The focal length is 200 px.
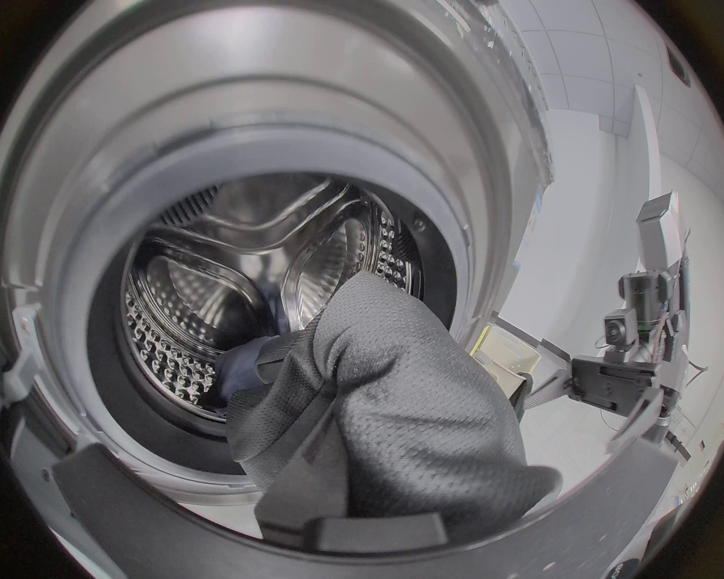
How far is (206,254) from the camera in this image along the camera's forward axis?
0.923 feet

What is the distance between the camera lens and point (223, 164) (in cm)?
4.8

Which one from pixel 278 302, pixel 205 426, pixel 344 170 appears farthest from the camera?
pixel 278 302

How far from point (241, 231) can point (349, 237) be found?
22.6 cm

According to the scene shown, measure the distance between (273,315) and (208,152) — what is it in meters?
0.382

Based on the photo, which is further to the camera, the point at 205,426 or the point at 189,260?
the point at 189,260

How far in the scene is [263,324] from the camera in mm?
385

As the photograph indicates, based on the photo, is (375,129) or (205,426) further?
(205,426)

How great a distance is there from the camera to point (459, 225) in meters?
0.129

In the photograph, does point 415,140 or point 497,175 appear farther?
point 497,175

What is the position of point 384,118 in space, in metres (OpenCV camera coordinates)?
(0.011, -0.080, 0.074)

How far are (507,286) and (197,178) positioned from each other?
333 mm

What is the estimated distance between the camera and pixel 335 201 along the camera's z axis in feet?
1.222

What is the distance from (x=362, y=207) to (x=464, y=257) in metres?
0.320

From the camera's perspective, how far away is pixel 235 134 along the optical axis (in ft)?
0.150

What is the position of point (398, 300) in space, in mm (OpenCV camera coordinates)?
(17, 6, 92)

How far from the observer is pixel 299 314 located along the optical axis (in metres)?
0.410

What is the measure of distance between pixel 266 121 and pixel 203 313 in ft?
1.285

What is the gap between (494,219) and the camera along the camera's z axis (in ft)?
0.509

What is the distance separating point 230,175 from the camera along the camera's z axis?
5.0 cm

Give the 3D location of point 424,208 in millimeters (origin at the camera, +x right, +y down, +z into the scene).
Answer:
(34, -44, 100)

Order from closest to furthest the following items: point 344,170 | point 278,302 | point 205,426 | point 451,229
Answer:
point 344,170, point 451,229, point 205,426, point 278,302

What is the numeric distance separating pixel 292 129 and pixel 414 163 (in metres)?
0.062
